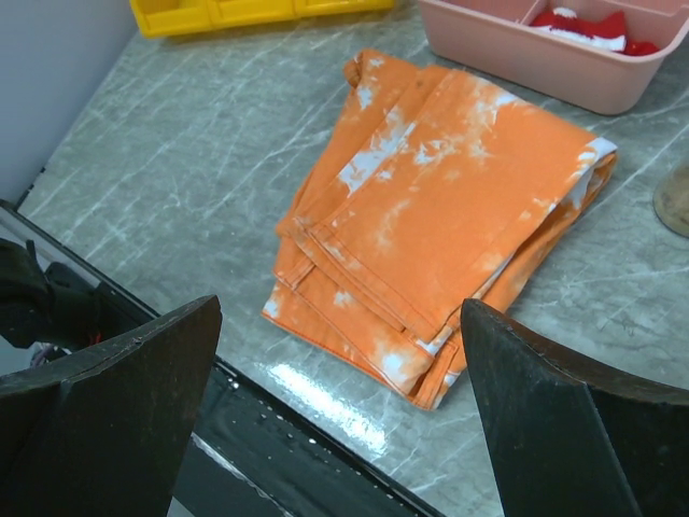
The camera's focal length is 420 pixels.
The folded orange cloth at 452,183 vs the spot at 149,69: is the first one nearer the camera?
Yes.
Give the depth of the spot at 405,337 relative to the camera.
Approximately 34.7 cm.
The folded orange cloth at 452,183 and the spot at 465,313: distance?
Approximately 25.2 cm.
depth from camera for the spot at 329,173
Approximately 40.8 cm.
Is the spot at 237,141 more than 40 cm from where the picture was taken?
Yes.
